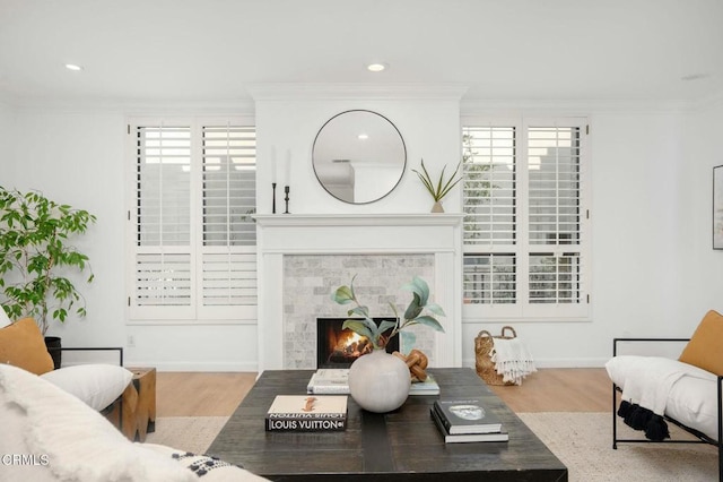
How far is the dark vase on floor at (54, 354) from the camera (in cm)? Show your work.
Opposite edges: (52, 336), (55, 369)
Real size ~ 27.1 cm
Size in pixels = sqrt((55 - 52)**2 + (369 - 336)**2) = 33 px
Focal length ~ 490 px
Depth = focal length * real size / size in pixels = 490 * 27.1 / 33 = 402.4 cm
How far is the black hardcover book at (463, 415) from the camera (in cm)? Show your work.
Opposite edges: (433, 403), (502, 430)
Real size ~ 27.2 cm
Size in pixels = sqrt((502 - 433)**2 + (430 - 403)**2) = 74 px
Depth = focal length * real size / size in pixels = 490 * 27.2 / 74 = 180.1 cm
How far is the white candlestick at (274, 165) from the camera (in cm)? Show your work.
Opposite edges: (273, 147), (274, 183)
Real size ~ 31.8 cm
Size in pixels = sqrt((274 - 273)**2 + (183 - 147)**2) = 36 px
Depth = focal length * real size / size in pixels = 490 * 31.8 / 36 = 432.8 cm
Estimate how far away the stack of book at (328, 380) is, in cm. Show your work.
Opposite edges: (306, 386), (348, 386)
Real size ~ 19.6 cm
Size in pixels = 348 - 306 = 42 px
Depth = focal length * real size / size in pixels = 490 * 19.6 / 42 = 228.7 cm
